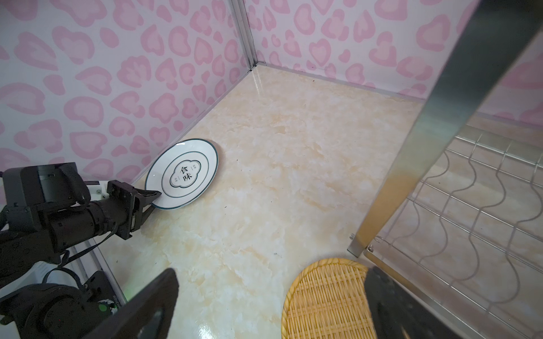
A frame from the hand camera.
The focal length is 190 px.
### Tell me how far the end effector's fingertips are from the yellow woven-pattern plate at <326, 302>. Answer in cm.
26.0 centimetres.

